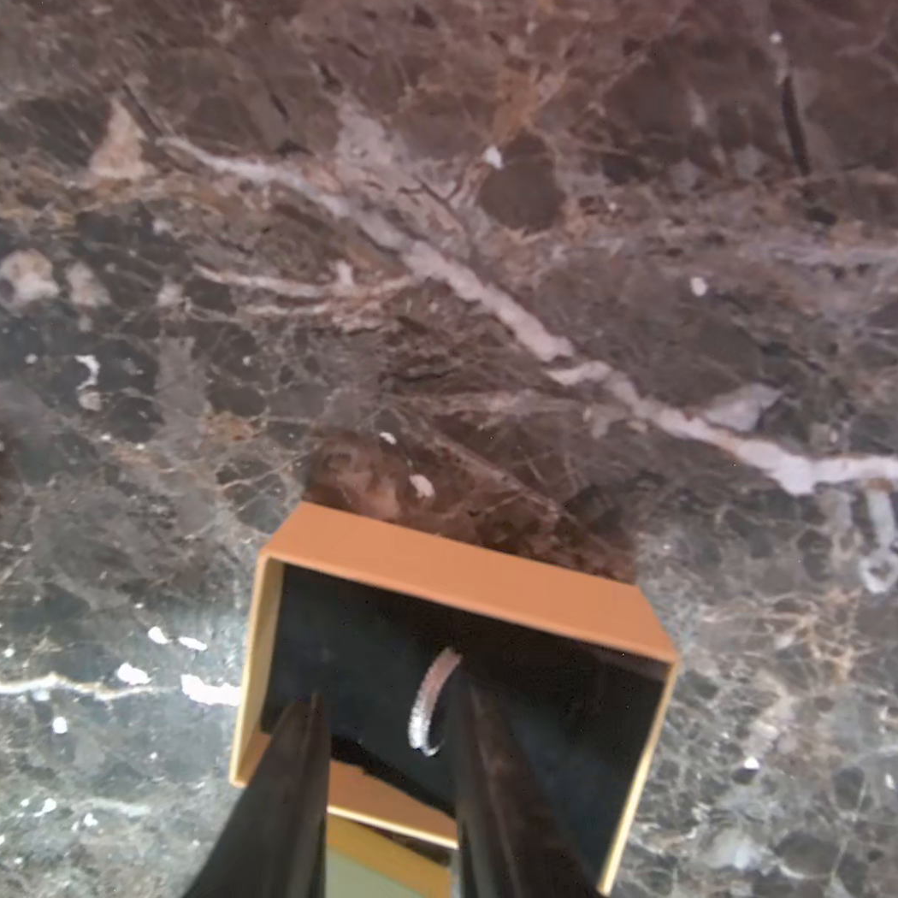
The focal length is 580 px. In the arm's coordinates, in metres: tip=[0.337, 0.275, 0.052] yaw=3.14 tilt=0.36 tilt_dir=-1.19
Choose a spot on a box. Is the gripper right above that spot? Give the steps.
Box: at (372, 593)
Spot straight below the gripper: (400, 662)
Offset right in the picture ≈ -0.005 m
Offset up in the picture ≈ 0.013 m
Picture right, in the arm's axes = (cos(yaw), sin(yaw)) = (cos(3.14), sin(3.14)) = (-1.000, 0.002)
Picture up, in the arm's axes = (-sin(yaw), cos(yaw)) = (-0.002, -1.000)
Move = offset right × picture right + offset up × picture up = -0.005 × (-1.000, 0.002) + 0.013 × (-0.002, -1.000) = (0.005, -0.013) m
Target = tip + move = (0.337, 0.275) + (0.005, -0.013) = (0.342, 0.262) m
Distance to move = √(0.005² + (-0.013)²) = 0.014 m
Lined up (within 0.02 m)? 0.014 < 0.02, so yes
